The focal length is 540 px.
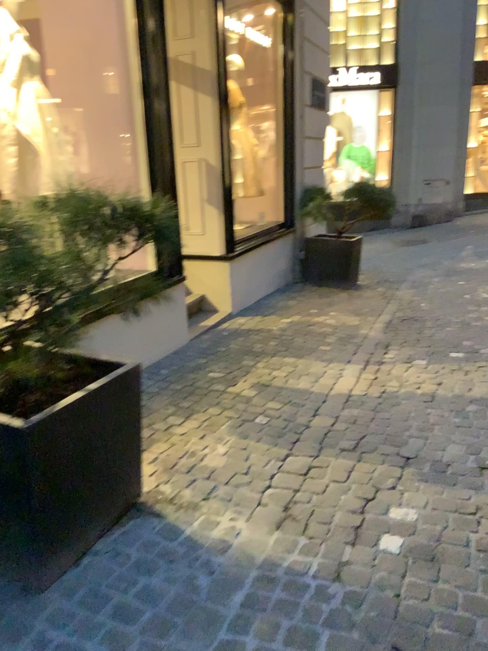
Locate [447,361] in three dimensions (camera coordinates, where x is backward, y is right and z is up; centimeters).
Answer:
(-385, 145, -30)

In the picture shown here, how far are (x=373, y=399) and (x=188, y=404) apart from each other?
3.66 ft

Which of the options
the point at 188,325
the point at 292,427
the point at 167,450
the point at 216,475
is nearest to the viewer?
the point at 216,475

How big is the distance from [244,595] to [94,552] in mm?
576

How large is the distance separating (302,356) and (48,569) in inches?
103

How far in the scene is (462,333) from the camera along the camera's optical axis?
4477 millimetres

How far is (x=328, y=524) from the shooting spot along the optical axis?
2090 millimetres

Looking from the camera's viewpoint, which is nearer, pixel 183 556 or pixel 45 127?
pixel 183 556

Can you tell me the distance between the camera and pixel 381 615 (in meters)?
1.62

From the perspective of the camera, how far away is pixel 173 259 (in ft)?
6.85

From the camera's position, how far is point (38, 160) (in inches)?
128

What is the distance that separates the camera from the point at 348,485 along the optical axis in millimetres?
2348

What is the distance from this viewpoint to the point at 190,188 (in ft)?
16.3

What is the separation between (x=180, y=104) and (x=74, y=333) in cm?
371

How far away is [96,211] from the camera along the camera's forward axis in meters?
2.04

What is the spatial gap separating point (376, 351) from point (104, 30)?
300cm

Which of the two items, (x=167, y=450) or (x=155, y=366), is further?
(x=155, y=366)

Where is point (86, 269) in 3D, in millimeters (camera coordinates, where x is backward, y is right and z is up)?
(-1671, -482, 150)

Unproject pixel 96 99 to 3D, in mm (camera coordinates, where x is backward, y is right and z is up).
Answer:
(-3871, -1045, 1564)

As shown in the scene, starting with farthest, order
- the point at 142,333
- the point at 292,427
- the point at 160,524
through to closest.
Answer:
the point at 142,333, the point at 292,427, the point at 160,524

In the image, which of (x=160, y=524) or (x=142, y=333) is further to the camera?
(x=142, y=333)

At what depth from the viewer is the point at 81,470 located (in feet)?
6.09

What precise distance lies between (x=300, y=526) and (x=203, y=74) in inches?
157
